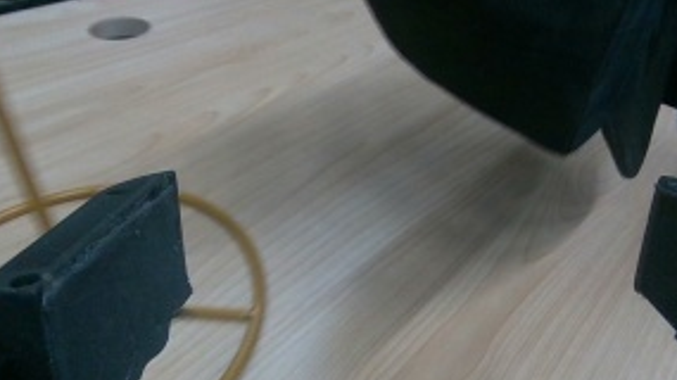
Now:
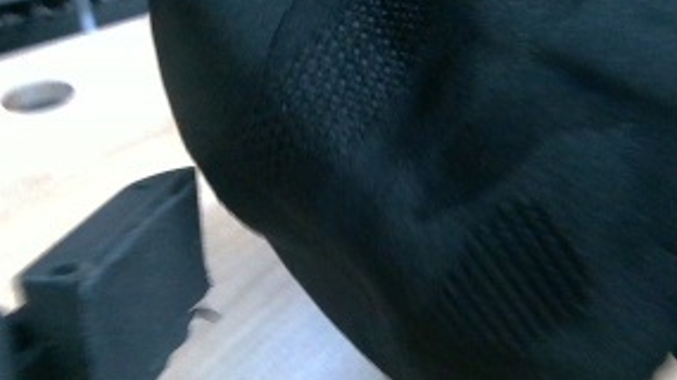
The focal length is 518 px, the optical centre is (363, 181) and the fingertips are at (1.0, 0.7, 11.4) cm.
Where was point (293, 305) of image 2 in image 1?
[357, 186]
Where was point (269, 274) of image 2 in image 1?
[338, 162]
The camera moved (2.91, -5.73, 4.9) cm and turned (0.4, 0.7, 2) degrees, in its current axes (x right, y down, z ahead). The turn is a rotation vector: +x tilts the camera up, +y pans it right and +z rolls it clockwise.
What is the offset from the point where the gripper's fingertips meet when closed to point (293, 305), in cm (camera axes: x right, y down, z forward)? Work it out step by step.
In image 1: (357, 186)
Lens distortion: small
With the camera's turn undone = (357, 186) rotated by (-0.4, -0.7, -2) degrees = (351, 190)
Parallax in y = 190 - 305 = -115 px
Pixels from centre = 190 - 181 = 9 px
Depth = (focal length * move down - pixels from centre * move ahead) / parallax = (518 * (-5.73) - 9 * 4.9) / (-115) = (-2968.14 - 44.1) / (-115) = -3012.24 / (-115) = 26.2 cm
Right of the camera = (x - centre x) * depth / focal length = (293 - 363) * 26.2 / 518 = -3.5 cm
Down from the camera = (y - centre y) * depth / focal length = (305 - 181) * 26.2 / 518 = 6.3 cm
From the fingertips = (right, down, depth) - fingertips = (-3.5, 6.3, 26.2) - (1.0, 0.7, 11.4) = (-4.5, 5.6, 14.8) cm
Between the fingers? no
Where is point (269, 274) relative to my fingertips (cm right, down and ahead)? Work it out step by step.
In image 1: (338, 162)
Lens distortion: small
With the camera's turn undone = (338, 162) rotated by (-0.4, -0.7, -2) degrees = (331, 167)
Parallax in y = 167 - 274 = -107 px
Pixels from centre = 167 - 181 = -14 px
Depth = (focal length * move down - pixels from centre * move ahead) / parallax = (518 * (-5.73) - (-14) * 4.9) / (-107) = (-2968.14 - (-68.6)) / (-107) = -2899.54 / (-107) = 27.1 cm
Right of the camera = (x - centre x) * depth / focal length = (269 - 363) * 27.1 / 518 = -4.9 cm
Down from the camera = (y - centre y) * depth / focal length = (274 - 181) * 27.1 / 518 = 4.9 cm
From the fingertips = (right, down, depth) - fingertips = (-4.9, 4.9, 27.1) - (1.0, 0.7, 11.4) = (-5.9, 4.2, 15.7) cm
Between the fingers? no
